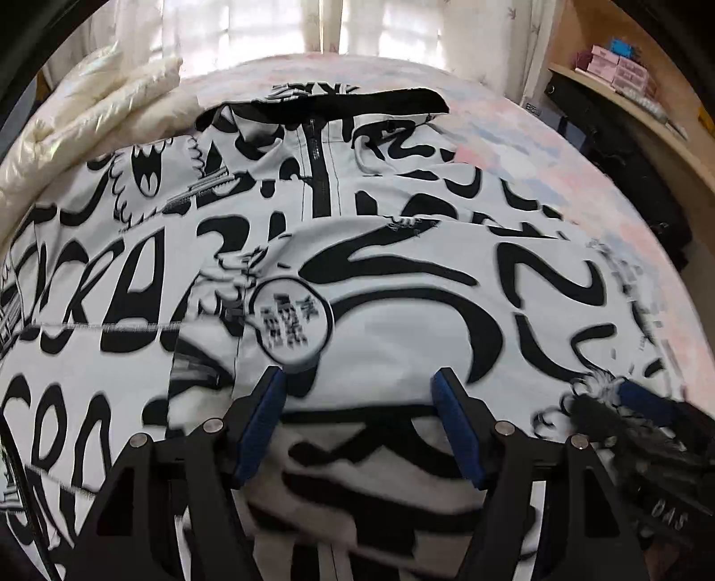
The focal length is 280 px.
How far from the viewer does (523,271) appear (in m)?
0.15

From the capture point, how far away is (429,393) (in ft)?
0.35

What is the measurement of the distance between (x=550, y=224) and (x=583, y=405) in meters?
0.17

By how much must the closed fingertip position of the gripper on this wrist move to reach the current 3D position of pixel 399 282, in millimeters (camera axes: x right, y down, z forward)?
(21, -45, 2)

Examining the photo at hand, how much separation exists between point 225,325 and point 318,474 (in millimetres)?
73

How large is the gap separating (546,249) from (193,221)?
26.0 cm

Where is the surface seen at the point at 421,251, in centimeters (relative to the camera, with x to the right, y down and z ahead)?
(3.6, -2.8, 14.6)

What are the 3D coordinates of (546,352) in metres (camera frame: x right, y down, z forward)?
(0.104, 0.027, 0.124)

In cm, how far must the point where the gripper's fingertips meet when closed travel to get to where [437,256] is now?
7.8

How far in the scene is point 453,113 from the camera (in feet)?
1.15

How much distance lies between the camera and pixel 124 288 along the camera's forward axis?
0.13m

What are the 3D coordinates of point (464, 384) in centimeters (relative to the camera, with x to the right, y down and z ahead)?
(4.9, 3.6, 11.3)

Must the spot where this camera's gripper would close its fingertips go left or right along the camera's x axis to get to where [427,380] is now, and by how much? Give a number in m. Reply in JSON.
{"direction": "right", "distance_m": 0.030}

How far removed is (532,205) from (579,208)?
4.12 inches

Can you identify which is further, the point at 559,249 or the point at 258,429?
the point at 559,249

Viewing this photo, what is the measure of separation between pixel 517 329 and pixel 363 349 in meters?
0.08

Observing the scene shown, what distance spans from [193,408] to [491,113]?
1.986 feet

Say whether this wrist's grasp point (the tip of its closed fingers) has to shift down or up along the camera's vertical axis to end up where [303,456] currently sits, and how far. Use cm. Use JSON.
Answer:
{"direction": "down", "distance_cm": 2.1}

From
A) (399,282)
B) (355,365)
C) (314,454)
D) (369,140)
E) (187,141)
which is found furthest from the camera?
(369,140)

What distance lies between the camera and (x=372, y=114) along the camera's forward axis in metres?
0.22

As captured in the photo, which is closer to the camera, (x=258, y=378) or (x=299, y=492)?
(x=299, y=492)

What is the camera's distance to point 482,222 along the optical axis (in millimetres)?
184

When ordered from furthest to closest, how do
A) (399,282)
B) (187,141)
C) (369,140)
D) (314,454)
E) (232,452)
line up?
(369,140) → (187,141) → (399,282) → (314,454) → (232,452)

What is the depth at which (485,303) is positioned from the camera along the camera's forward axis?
0.440ft

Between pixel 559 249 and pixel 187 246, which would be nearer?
pixel 187 246

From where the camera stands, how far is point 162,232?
15.4cm

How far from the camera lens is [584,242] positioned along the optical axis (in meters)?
0.20
